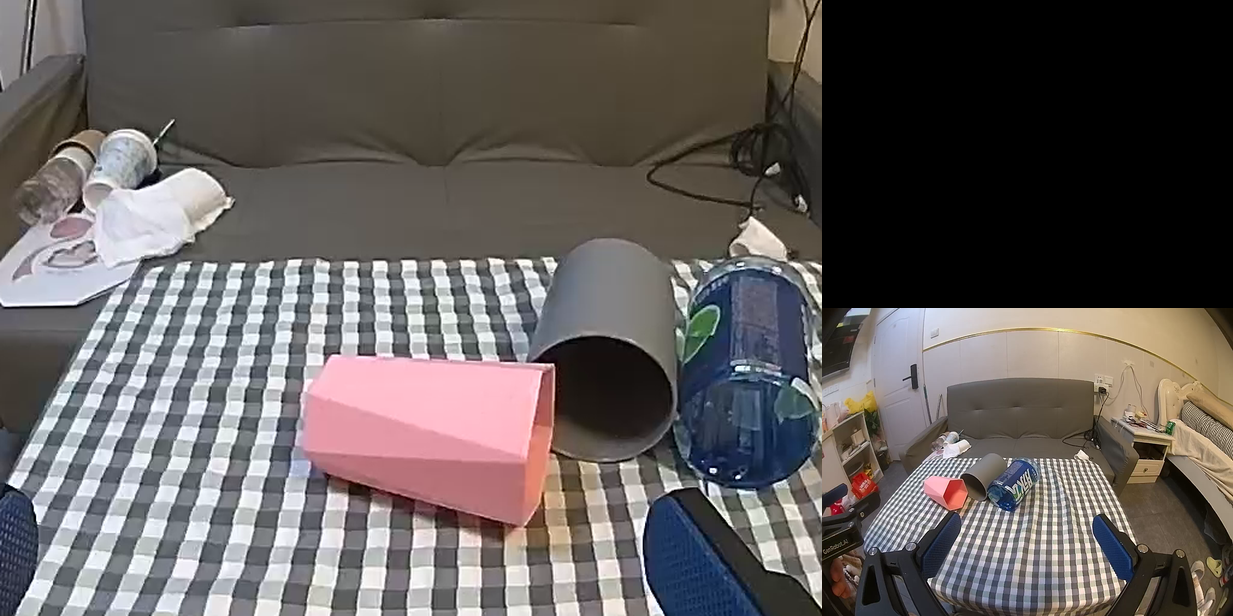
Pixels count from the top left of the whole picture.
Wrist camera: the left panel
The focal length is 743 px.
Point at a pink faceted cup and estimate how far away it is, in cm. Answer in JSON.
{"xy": [428, 435], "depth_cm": 27.1}
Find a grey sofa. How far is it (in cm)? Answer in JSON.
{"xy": [428, 85], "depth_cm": 111.5}
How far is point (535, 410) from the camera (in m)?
0.26
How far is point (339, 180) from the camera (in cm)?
109.8
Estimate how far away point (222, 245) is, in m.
0.94
